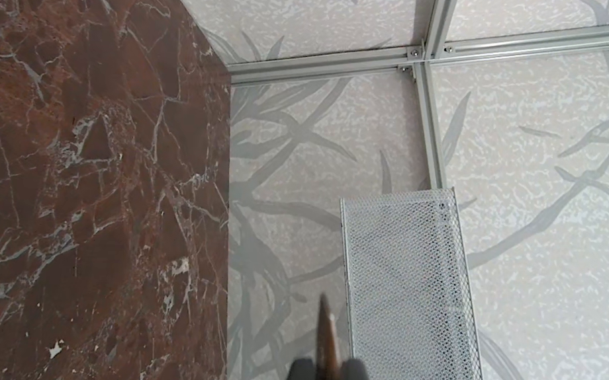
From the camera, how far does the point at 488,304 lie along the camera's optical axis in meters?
0.745

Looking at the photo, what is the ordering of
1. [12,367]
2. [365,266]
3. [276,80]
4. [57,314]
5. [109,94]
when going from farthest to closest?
[276,80]
[365,266]
[109,94]
[57,314]
[12,367]

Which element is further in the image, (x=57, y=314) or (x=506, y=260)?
(x=506, y=260)

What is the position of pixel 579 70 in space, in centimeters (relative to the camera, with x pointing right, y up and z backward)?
(51.9, 21.1, -78.6)

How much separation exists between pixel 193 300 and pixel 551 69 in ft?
2.374

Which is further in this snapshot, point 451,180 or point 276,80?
point 276,80

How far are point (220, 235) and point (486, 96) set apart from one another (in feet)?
1.740

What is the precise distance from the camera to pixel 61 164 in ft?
1.173

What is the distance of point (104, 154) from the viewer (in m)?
0.418

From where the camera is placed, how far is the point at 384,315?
0.730 m

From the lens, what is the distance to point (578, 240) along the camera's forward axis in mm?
740

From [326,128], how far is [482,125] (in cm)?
29.1

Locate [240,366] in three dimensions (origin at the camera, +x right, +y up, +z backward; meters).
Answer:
(-0.101, -0.266, -0.785)

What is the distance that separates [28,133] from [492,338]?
2.288 feet

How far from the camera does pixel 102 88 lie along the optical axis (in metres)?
0.413

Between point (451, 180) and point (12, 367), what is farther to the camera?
point (451, 180)

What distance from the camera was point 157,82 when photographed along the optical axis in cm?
52.2

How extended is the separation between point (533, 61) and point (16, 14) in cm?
81.1

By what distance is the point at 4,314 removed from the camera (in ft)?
1.002

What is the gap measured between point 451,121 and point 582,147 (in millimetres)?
234

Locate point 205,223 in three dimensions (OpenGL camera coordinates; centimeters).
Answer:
(-14.0, -4.0, -66.7)

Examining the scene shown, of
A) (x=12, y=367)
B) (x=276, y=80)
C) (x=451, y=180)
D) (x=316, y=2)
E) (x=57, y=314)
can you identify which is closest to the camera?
(x=12, y=367)

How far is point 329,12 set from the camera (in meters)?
0.711
